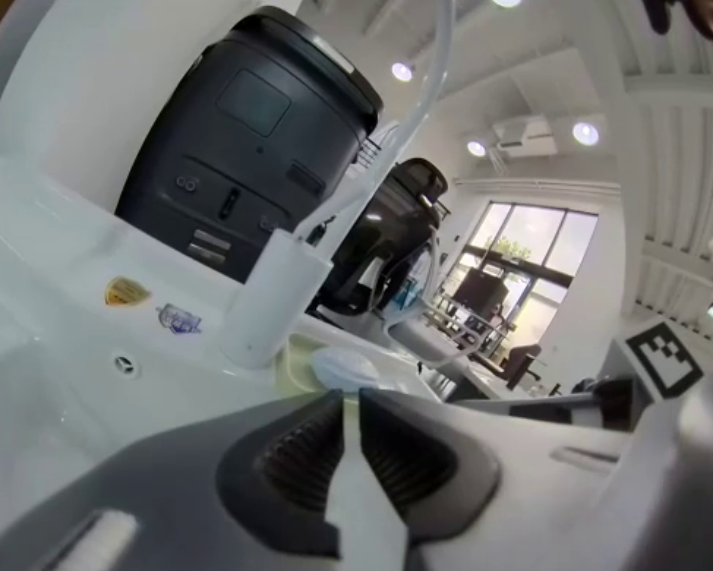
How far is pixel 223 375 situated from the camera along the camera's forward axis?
0.15 m

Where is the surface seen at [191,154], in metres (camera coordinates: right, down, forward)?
(-0.375, -0.304, 0.384)

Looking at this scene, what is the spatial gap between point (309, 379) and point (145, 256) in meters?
0.21

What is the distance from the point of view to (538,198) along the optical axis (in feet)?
15.00

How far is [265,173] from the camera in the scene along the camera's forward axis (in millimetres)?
494

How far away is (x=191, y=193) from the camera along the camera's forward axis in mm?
420

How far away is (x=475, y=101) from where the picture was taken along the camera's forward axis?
4.19 metres

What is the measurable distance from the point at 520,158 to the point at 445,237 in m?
3.10

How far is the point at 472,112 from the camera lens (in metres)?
4.51

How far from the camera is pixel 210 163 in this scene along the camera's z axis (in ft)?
1.36

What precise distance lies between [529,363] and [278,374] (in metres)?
1.14

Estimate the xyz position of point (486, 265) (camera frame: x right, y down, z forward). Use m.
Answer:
(3.512, -0.530, 5.526)

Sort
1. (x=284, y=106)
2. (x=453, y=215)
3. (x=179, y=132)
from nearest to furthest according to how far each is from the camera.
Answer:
(x=179, y=132) < (x=284, y=106) < (x=453, y=215)

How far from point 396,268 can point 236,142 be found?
0.95 metres

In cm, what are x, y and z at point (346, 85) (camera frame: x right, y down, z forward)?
(-1.9, -53.5, 47.1)

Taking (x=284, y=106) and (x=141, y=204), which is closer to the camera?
(x=141, y=204)

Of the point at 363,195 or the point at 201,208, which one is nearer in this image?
the point at 363,195

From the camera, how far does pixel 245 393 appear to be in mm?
150

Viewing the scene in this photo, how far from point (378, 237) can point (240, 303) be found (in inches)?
36.69

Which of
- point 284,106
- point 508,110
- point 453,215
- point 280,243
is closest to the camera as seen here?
point 280,243

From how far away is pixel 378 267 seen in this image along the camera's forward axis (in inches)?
42.68

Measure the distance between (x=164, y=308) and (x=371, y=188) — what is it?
0.20m
